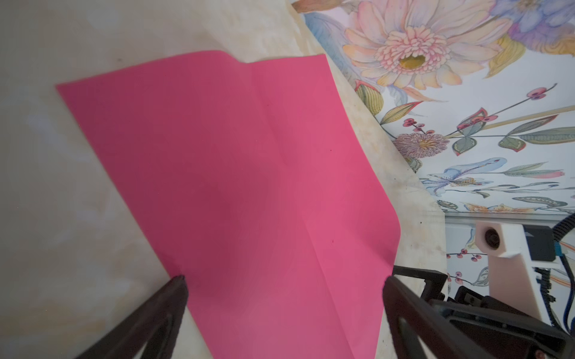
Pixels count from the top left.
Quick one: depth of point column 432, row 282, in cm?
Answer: I'd say 24.9 cm.
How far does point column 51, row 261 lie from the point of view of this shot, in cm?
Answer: Estimated at 7.0 cm.
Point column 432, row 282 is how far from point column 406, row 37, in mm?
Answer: Roughly 262 mm.
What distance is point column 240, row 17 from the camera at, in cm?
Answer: Around 13.6 cm.
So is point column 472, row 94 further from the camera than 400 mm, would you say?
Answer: no
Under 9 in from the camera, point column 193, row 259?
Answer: yes
